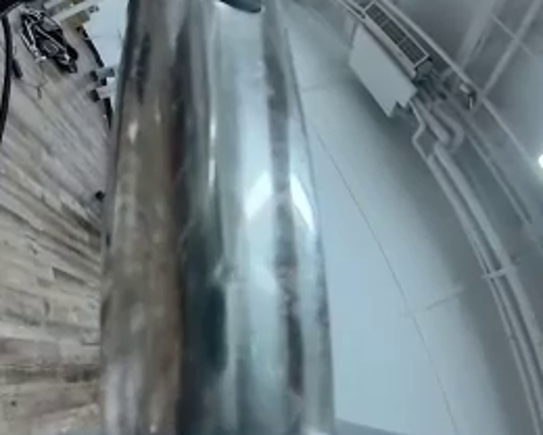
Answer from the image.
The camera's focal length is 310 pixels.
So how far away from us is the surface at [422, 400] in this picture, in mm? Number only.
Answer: 2287
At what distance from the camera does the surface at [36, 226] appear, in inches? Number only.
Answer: 50.8
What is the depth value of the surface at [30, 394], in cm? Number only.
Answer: 80.9
